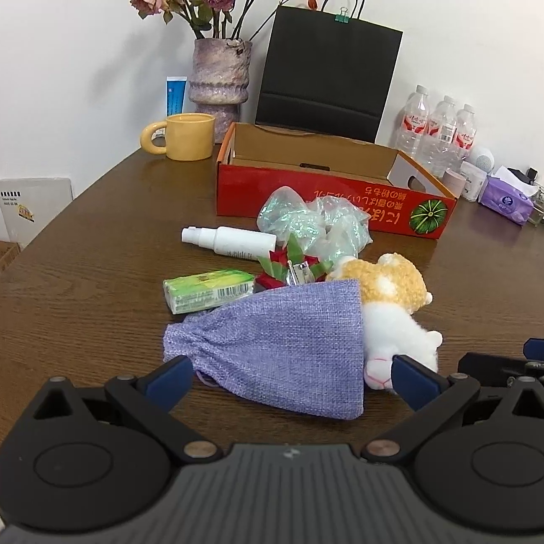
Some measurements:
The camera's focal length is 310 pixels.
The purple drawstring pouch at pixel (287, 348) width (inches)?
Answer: That'd be about 2.9 in.
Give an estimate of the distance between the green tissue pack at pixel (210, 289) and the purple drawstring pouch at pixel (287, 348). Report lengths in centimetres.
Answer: That's roughly 7.0 cm.
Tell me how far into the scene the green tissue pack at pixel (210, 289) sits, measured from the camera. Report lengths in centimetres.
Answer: 22.4 cm or so.
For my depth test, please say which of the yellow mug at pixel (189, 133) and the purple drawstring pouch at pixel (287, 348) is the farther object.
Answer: I think the yellow mug.
